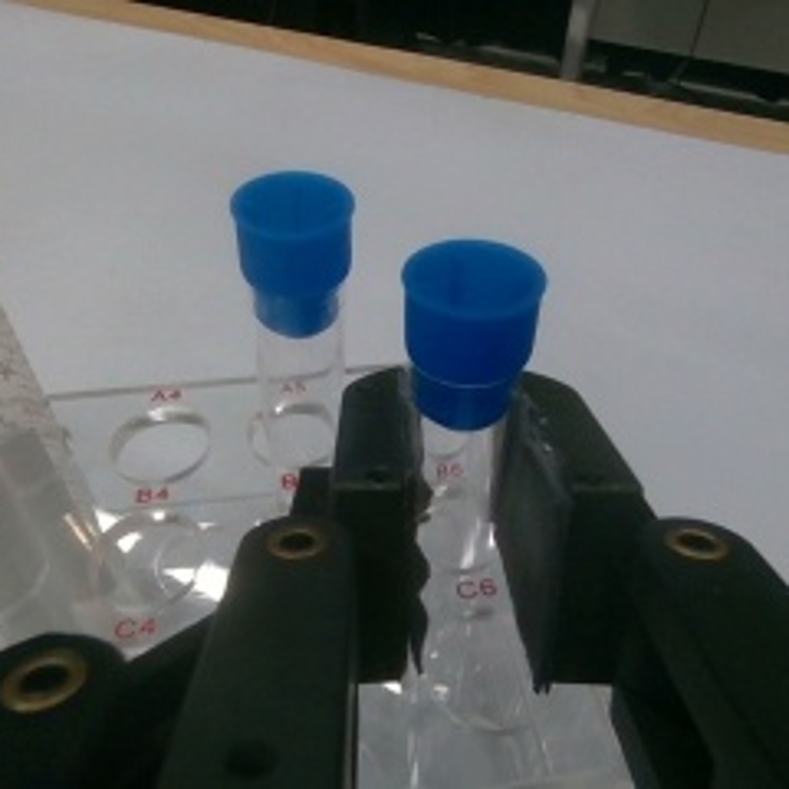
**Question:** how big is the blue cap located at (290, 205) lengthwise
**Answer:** ~0.8 in.

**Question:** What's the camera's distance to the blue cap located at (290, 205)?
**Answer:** ~3.3 in.

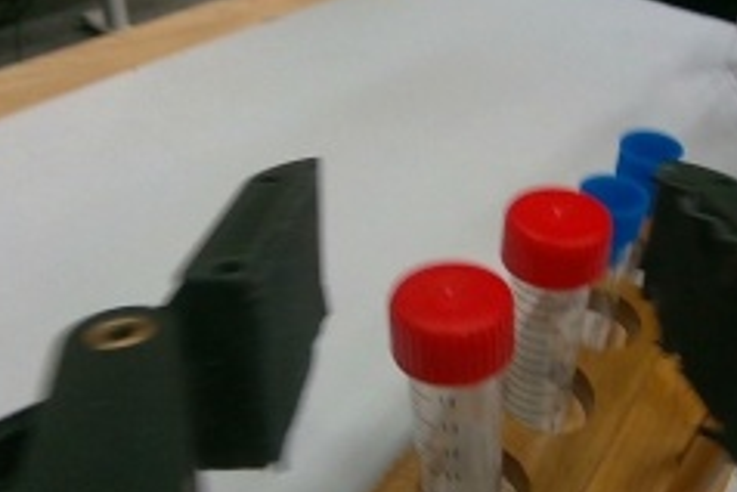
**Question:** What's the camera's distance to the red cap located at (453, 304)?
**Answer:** ~4.2 in.

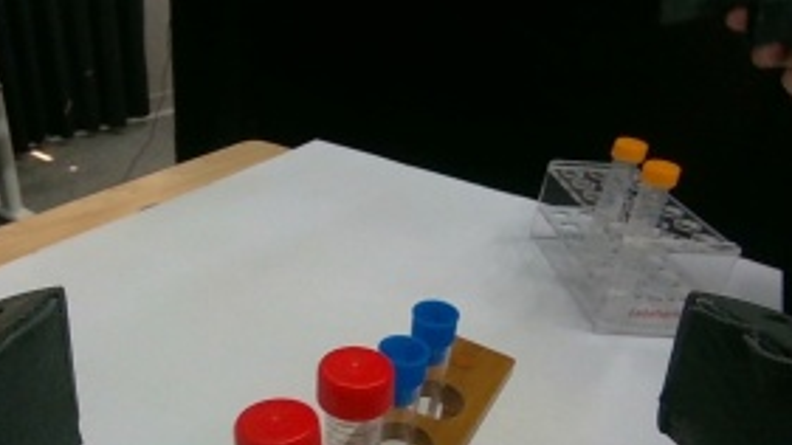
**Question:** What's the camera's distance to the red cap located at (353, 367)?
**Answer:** ~6.5 in.

